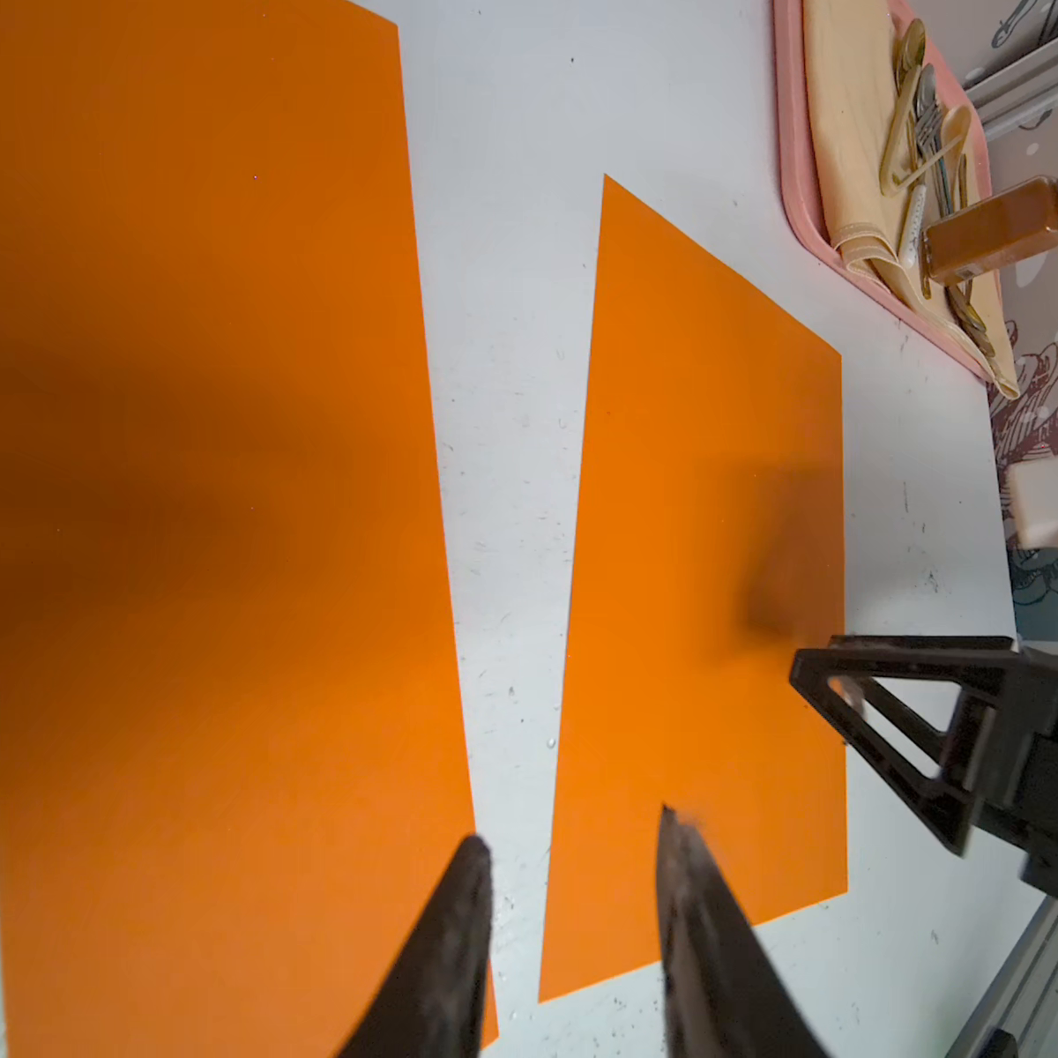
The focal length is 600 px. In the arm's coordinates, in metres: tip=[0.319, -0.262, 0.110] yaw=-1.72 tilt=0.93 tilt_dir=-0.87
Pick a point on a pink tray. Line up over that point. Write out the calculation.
Pink tray: at (800, 185)
Where the gripper would land: (352, 760)
Error right in the picture ≈ 0.242 m
Error up in the picture ≈ 0.277 m
Picture right, in the arm's axes = (cos(yaw), sin(yaw)) = (cos(-1.72), sin(-1.72)) = (-0.149, -0.989)
Picture up, in the arm's axes = (-sin(yaw), cos(yaw)) = (0.989, -0.149)
Move = error right × picture right + error up × picture up = 0.242 × (-0.149, -0.989) + 0.277 × (0.989, -0.149) = (0.238, -0.281) m
New position = tip + move = (0.319, -0.262) + (0.238, -0.281) = (0.557, -0.543) m
Distance to move = √(0.238² + (-0.281)²) = 0.368 m
Already lined up (within 0.02 m)? 0.368 ≥ 0.02, so no
